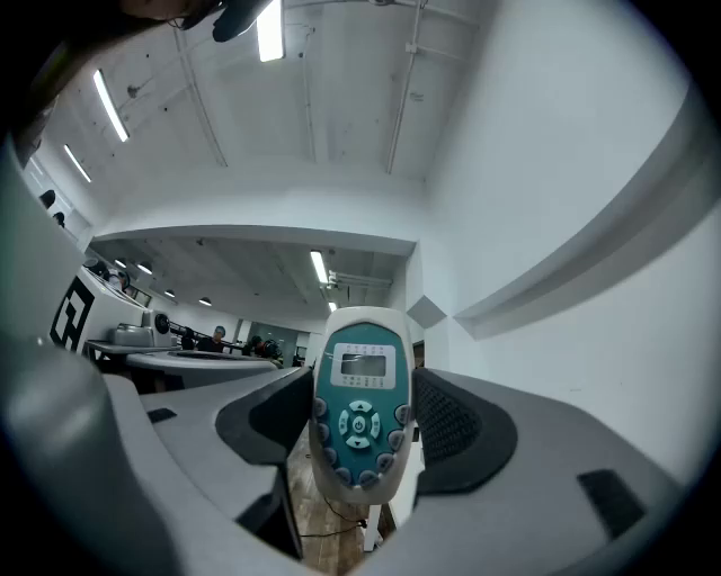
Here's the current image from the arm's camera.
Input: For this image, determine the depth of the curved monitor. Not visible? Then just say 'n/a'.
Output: n/a
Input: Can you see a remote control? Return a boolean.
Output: true
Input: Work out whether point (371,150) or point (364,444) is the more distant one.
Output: point (371,150)
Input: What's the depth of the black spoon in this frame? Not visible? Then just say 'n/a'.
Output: n/a
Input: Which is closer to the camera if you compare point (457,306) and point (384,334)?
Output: point (384,334)
